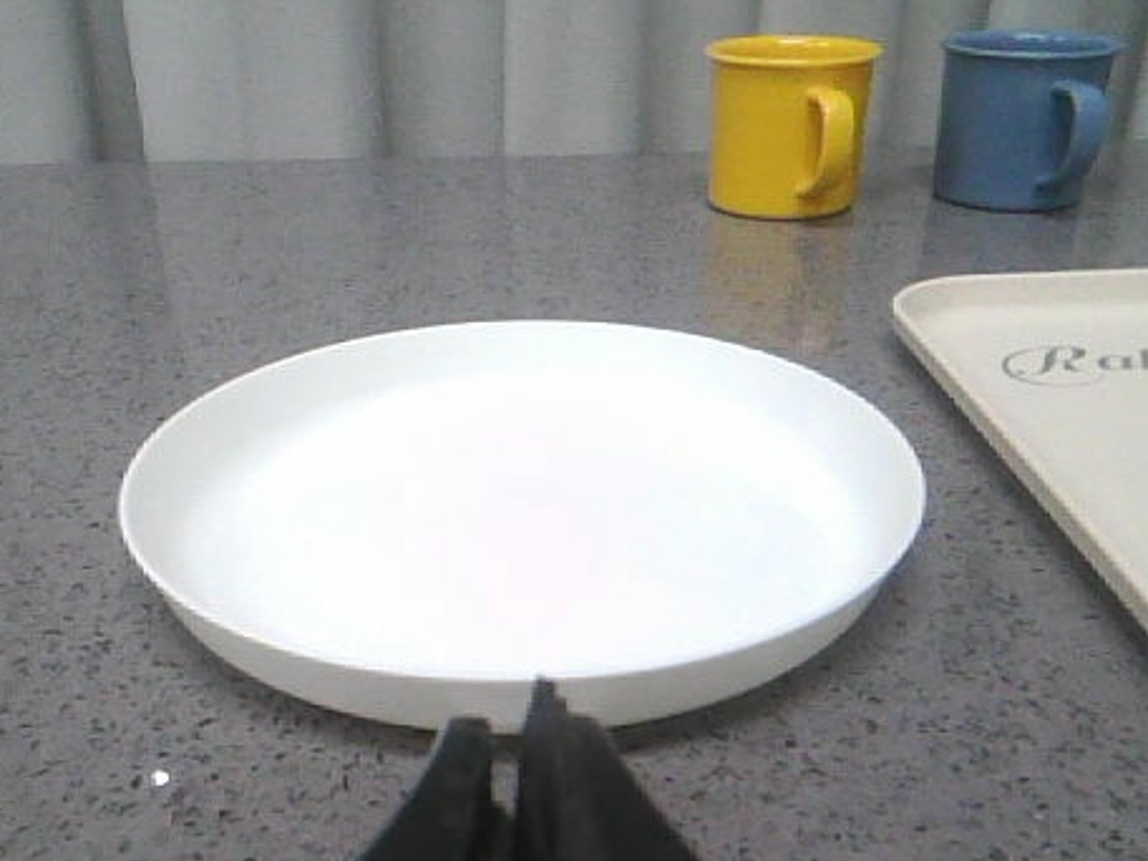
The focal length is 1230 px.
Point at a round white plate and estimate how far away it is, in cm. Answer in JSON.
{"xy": [421, 522], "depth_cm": 30.7}
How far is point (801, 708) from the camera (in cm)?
23.9
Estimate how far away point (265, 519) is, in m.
0.310
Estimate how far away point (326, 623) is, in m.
0.265
